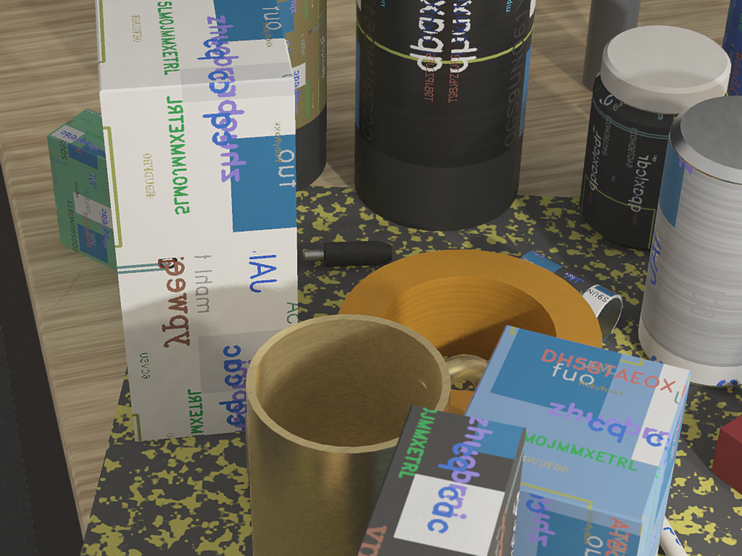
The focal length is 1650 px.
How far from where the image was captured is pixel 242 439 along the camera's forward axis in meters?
0.73

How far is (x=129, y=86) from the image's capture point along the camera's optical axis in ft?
2.01

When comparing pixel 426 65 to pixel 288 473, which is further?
pixel 426 65

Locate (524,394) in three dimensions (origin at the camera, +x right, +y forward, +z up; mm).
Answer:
(51, 552, -39)

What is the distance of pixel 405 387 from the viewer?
0.63 meters

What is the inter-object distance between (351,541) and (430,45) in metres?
0.28

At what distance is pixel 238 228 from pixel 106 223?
160mm

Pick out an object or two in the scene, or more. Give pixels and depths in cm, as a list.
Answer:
- mug [338, 406]: 64.6 cm
- jar [640, 124]: 78.7 cm

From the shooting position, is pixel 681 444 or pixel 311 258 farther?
pixel 311 258

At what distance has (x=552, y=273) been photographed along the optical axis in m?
0.75

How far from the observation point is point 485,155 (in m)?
0.82

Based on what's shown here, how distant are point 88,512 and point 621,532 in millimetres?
266

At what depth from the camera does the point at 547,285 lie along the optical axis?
2.425 ft

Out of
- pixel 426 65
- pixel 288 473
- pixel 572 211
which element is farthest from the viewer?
pixel 572 211

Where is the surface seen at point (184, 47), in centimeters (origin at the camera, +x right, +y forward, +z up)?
(-7.2, 63.5, 8.9)

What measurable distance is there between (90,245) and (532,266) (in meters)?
0.22

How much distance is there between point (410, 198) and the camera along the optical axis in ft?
2.75

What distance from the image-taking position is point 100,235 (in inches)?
31.87
